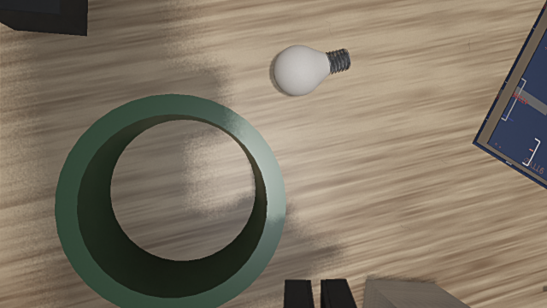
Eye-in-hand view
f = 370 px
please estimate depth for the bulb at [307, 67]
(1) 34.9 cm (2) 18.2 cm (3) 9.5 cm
(2)
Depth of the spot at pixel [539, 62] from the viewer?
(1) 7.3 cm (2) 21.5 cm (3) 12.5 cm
(2)
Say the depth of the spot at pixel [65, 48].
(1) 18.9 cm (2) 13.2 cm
(1)
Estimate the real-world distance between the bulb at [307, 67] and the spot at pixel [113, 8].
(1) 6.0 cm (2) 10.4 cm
(2)
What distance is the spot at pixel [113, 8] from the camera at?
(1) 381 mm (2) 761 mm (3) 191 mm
(3)
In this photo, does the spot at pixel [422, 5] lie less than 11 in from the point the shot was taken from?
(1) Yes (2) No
(1)
